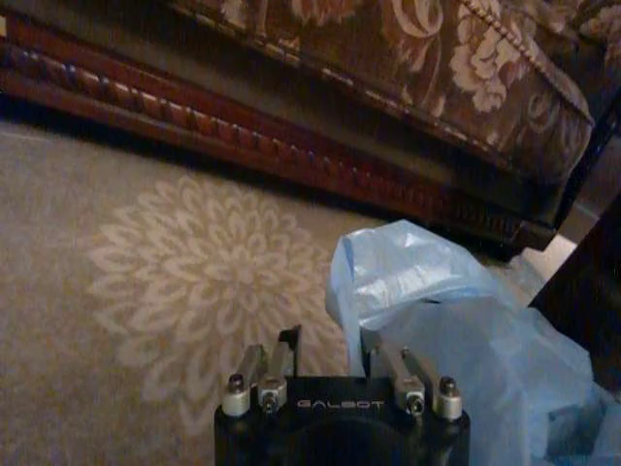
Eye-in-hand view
the surface at 328,101 depth value: 25 inches
the surface at 347,65 depth value: 20 inches
the surface at 102,162 depth value: 22 inches
the surface at 557,58 depth value: 36 inches
the surface at 202,96 depth value: 21 inches
the surface at 556,121 depth value: 31 inches
the surface at 370,80 z distance from camera: 21 inches
